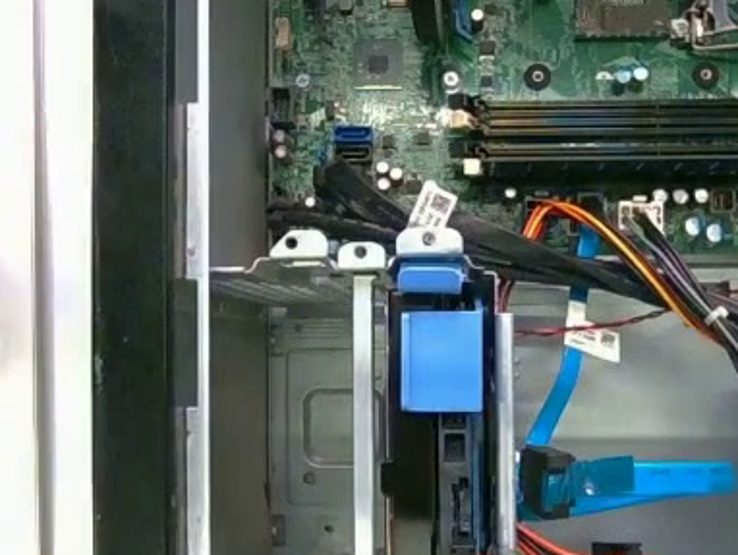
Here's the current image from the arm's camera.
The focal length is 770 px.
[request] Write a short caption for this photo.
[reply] The inside of an open desktop computer, with a green circuit board, bundled cables and a bright blue plastic part.
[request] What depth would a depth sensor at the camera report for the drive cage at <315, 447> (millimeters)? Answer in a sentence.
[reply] The camera's distance to the drive cage at <315, 447> comes out to 356mm.
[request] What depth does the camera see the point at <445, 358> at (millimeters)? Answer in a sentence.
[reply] From the viewpoint of this photo, the point at <445, 358> is 198mm away.
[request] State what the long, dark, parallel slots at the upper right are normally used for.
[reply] They are normally used to hold memory modules (RAM).
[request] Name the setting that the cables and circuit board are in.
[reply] Inside an open metal computer case
